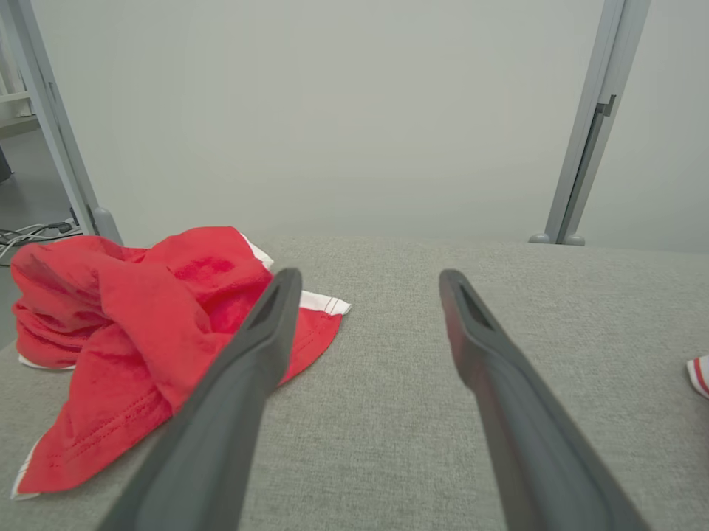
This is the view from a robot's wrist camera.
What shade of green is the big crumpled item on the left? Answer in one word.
Red
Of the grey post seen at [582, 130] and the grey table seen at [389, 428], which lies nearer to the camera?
The grey table
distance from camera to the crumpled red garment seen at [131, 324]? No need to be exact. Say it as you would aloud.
Twenty-one centimetres
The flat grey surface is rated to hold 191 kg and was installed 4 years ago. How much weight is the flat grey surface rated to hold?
The flat grey surface is rated to hold 191 kg.
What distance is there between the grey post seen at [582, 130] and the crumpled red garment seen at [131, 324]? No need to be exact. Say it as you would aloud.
Sixty-eight centimetres
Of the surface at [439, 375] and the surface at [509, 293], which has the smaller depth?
The surface at [439, 375]
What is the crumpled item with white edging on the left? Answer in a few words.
A piece of cloth or clothing
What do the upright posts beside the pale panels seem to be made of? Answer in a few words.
Grey metal
